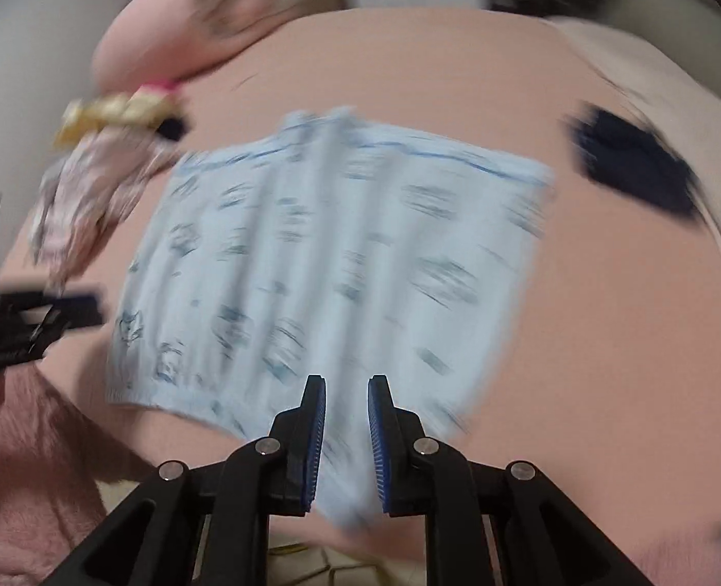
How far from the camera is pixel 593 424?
0.17m

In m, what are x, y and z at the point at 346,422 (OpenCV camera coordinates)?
(-0.009, 0.086, 0.198)

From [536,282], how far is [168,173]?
0.52 m

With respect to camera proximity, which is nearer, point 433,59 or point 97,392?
point 97,392

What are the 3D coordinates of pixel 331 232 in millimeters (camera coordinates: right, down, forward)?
(-26, -55, 285)

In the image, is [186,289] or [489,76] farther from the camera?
[489,76]

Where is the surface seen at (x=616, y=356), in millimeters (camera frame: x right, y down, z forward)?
(200, 49, 184)

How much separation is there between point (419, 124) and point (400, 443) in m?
0.37

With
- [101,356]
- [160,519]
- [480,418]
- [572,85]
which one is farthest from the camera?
[572,85]

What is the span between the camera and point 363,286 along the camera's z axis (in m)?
0.25

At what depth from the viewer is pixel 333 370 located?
21.7cm

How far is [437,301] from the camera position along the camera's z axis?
23.6cm

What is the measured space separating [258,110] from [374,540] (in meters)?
0.58

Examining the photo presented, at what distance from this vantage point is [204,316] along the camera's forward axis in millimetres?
254

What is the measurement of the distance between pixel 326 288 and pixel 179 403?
0.520ft

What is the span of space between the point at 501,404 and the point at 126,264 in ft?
1.43

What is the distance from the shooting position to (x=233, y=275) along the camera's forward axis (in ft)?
0.89

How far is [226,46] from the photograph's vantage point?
27.15 inches

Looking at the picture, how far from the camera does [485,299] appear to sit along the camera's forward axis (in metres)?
0.23

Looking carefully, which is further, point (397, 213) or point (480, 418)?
point (397, 213)

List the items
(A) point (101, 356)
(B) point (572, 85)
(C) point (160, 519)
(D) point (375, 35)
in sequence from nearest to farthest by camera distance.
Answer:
(C) point (160, 519), (A) point (101, 356), (B) point (572, 85), (D) point (375, 35)

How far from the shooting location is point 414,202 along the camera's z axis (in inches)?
11.31

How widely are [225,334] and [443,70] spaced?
52.1 cm
